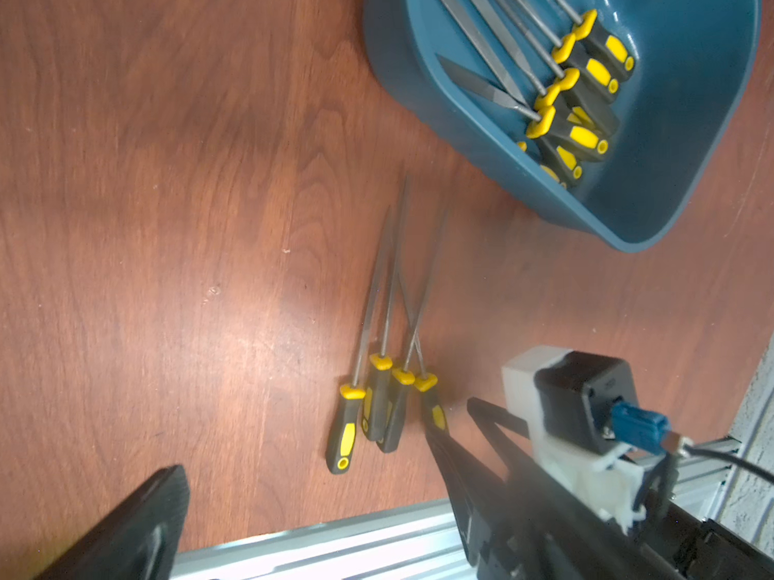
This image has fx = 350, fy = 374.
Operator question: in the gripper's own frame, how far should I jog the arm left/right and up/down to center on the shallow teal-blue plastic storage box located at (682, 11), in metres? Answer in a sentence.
In the gripper's frame, pointing the fingers straight at the shallow teal-blue plastic storage box located at (682, 11) calls for a shift of 0.218 metres right and 0.131 metres up.
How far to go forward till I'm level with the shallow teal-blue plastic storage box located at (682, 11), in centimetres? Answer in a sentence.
For the fingertips to be even with the shallow teal-blue plastic storage box located at (682, 11), the arm must advance 21.4 centimetres.
